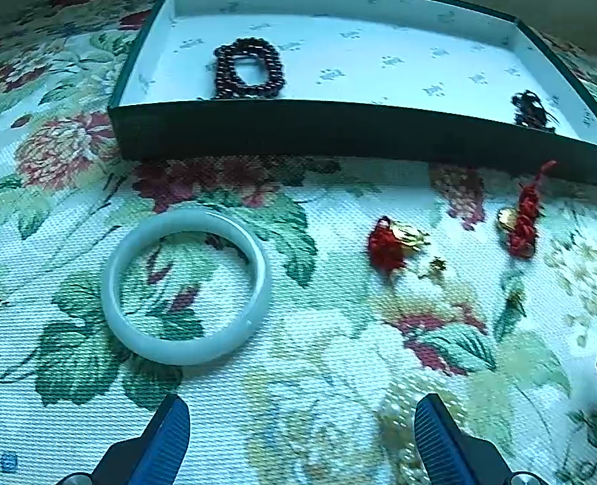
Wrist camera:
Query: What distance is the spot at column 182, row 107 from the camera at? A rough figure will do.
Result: 181 millimeters
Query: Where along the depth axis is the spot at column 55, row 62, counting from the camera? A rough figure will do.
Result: 274 millimeters
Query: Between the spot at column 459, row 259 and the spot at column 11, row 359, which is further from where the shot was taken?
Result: the spot at column 459, row 259
